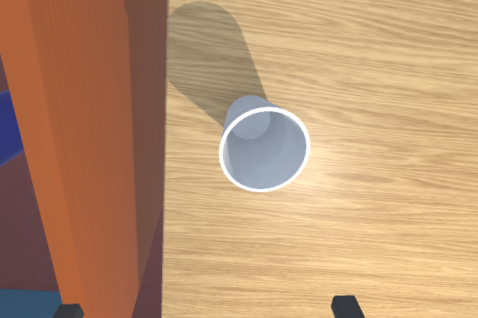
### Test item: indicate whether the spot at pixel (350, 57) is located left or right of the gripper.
right

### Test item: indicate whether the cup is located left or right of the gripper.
right

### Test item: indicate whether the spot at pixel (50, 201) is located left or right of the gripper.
left

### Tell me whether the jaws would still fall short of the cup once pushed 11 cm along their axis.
yes

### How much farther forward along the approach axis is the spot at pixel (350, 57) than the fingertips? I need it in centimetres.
21.2 cm

